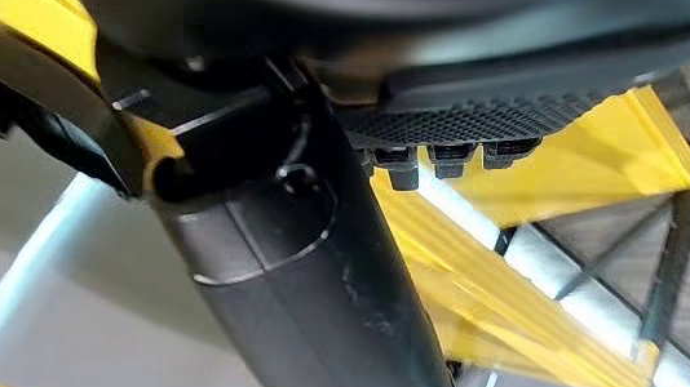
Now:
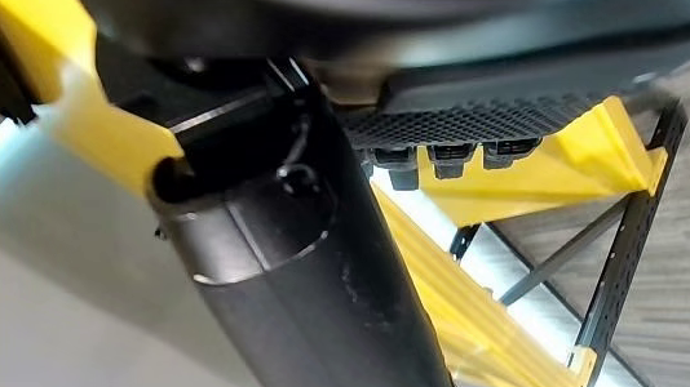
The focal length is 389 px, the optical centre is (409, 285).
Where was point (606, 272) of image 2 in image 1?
[662, 270]
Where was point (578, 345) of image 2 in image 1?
[640, 339]
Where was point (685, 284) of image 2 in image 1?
out of view
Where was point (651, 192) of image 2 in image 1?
out of view
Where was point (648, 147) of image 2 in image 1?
out of view
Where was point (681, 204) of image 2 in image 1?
out of view
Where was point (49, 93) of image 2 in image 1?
hidden
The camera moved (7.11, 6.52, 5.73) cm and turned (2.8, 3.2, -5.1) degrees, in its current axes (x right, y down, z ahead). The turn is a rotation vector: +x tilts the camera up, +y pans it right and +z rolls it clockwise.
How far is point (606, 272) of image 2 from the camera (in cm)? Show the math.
In image 1: (662, 270)
Lens distortion: small
Without the rotation = (662, 270) rotated by (-2.8, -3.2, 5.1) degrees = (632, 310)
Shift in y = 310 - 272 = 38 px
Pixels from centre = 310 - 285 = 25 px
Depth = (focal length * move down - pixels from centre * move ahead) / shift = (389 * 6.52 - 25 * 5.73) / 38 = (2536.28 - 143.25) / 38 = 2393.03 / 38 = 63.0 cm
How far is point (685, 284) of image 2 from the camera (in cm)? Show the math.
In image 1: out of view, so can't triangulate
Estimated depth: about 111.8 cm
